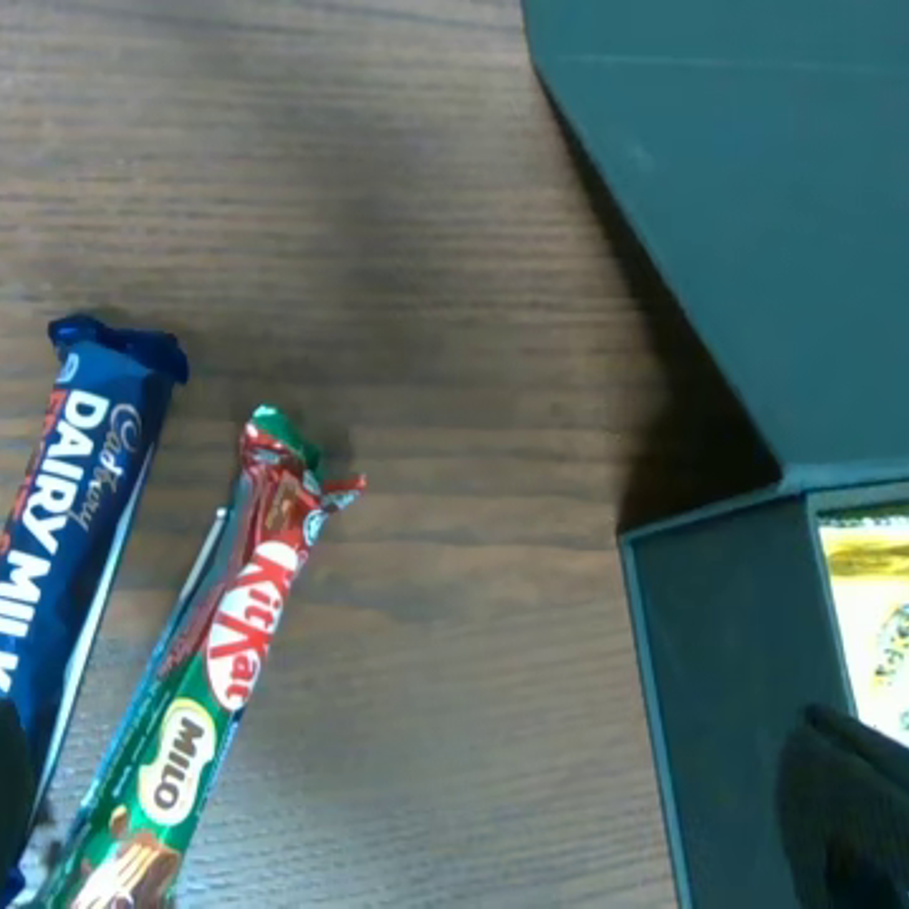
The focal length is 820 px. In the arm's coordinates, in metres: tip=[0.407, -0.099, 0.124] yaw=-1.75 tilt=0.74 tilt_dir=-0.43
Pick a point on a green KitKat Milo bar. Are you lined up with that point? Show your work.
Green KitKat Milo bar: pixel (225, 670)
Where the gripper would land if lowered straight down: (280, 700)
Offset right in the picture ≈ -0.016 m
Offset up in the picture ≈ 0.007 m
Picture right, in the arm's axes = (cos(yaw), sin(yaw)) = (cos(-1.75), sin(-1.75)) = (-0.178, -0.984)
Picture up, in the arm's axes = (-sin(yaw), cos(yaw)) = (0.984, -0.178)
Move = offset right * picture right + offset up * picture up = -0.016 * (-0.178, -0.984) + 0.007 * (0.984, -0.178) = (0.010, 0.014) m
Goal = tip + move = (0.407, -0.099) + (0.010, 0.014) = (0.417, -0.085) m
Distance to move = sqrt(0.010^2 + 0.014^2) = 0.017 m
Lined up (within 0.02 m)? 0.017 < 0.02, so yes
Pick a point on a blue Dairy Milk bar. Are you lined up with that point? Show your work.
Blue Dairy Milk bar: pixel (61, 544)
Where the gripper would land if lowered straight down: (280, 700)
Offset right in the picture ≈ -0.056 m
Offset up in the picture ≈ 0.037 m
Picture right, in the arm's axes = (cos(yaw), sin(yaw)) = (cos(-1.75), sin(-1.75)) = (-0.178, -0.984)
Picture up, in the arm's axes = (-sin(yaw), cos(yaw)) = (0.984, -0.178)
Move = offset right * picture right + offset up * picture up = -0.056 * (-0.178, -0.984) + 0.037 * (0.984, -0.178) = (0.046, 0.049) m
Goal = tip + move = (0.407, -0.099) + (0.046, 0.049) = (0.453, -0.050) m
Distance to move = sqrt(0.046^2 + 0.049^2) = 0.067 m
Lined up (within 0.02 m)? 0.067 >= 0.02, so no
